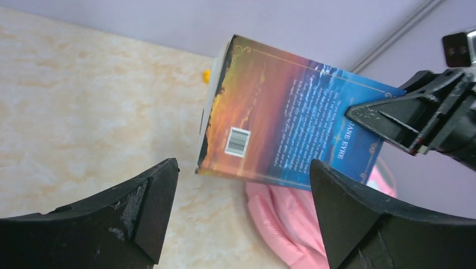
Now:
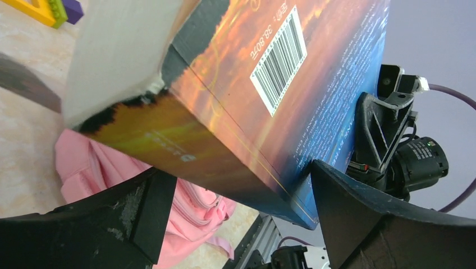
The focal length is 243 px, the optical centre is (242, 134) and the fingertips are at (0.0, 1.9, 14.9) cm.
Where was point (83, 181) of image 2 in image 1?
[259, 199]
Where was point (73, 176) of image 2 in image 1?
[255, 196]
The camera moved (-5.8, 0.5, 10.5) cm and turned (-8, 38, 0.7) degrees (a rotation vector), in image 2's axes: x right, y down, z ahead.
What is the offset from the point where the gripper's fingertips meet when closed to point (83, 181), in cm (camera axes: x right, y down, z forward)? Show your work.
Same point in image 1: (259, 199)
Lens distortion: small
With the camera's turn undone = (259, 199) rotated by (8, -38, -0.7) degrees = (81, 172)
Shift in y = 172 - 181 = -9 px, too small to triangulate
Depth ≈ 29.0 cm
Right of the camera ≈ -19.2 cm
Down from the camera ≈ 5.7 cm
Offset = (right, down, depth) - fingertips = (-19.2, 5.7, 29.0) - (0.0, 1.9, 14.9) = (-19.2, 3.8, 14.1) cm
Between the fingers? no
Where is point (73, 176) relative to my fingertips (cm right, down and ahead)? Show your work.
Same point in image 1: (255, 196)
Lens distortion: small
With the camera's turn undone = (255, 196) rotated by (8, -38, -0.7) degrees = (75, 170)
Shift in y = 170 - 176 = -6 px, too small to triangulate
Depth ≈ 29.1 cm
Right of the camera ≈ -20.4 cm
Down from the camera ≈ 5.1 cm
Offset = (right, down, depth) - fingertips = (-20.4, 5.1, 29.1) - (0.0, 1.9, 14.9) = (-20.4, 3.2, 14.2) cm
Between the fingers? no
